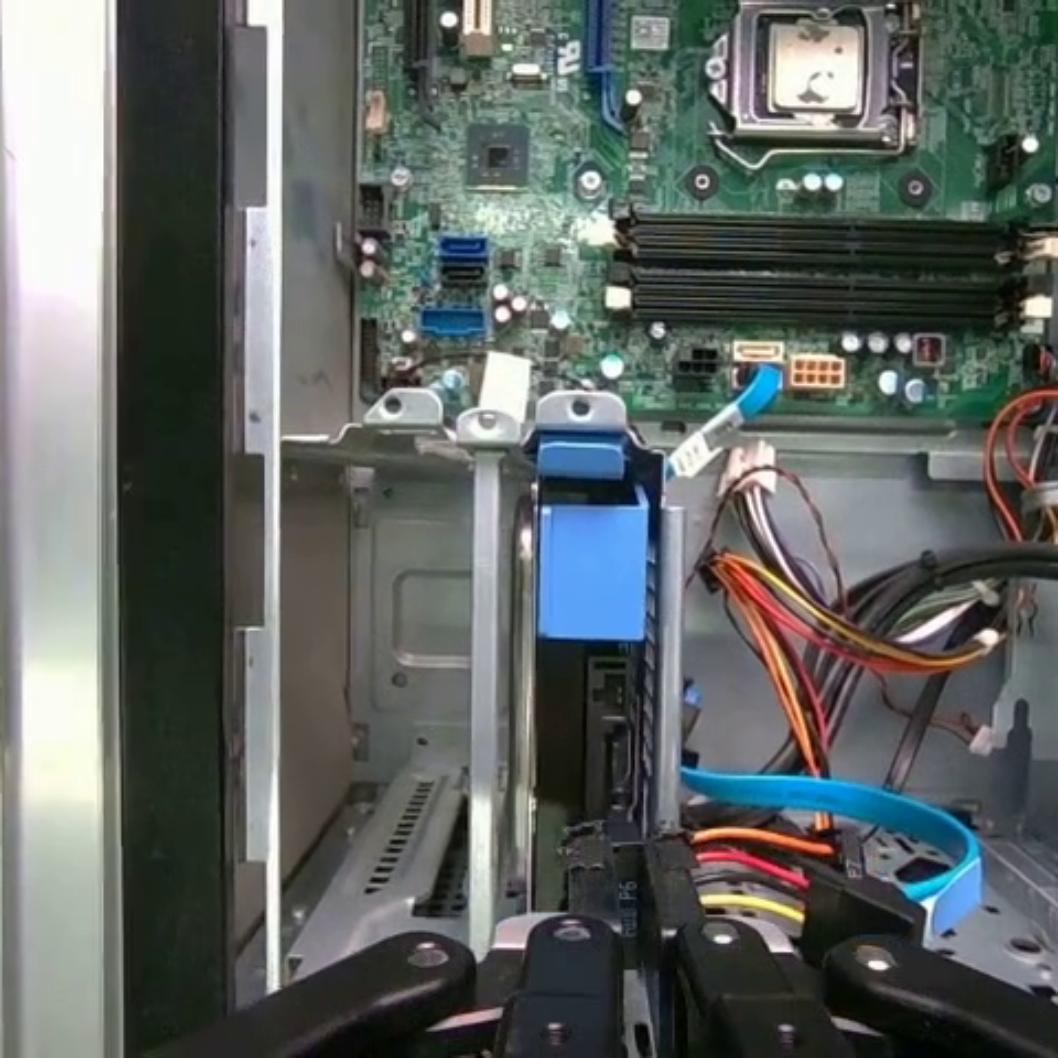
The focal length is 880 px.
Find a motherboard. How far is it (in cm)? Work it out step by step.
Position in the image: (651, 199)
Endpoints: (358, 205), (1057, 212)
Apparent span = √((1057 − 358)² + (212 − 205)²) = 699 px
Physical span ≈ 24.8 cm
Depth = focal length × physical span ÷ apparent span = 880 × 24.8 ÷ 699 = 31.2 cm
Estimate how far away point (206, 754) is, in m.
0.16
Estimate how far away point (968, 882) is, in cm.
14.3
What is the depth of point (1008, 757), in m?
0.33
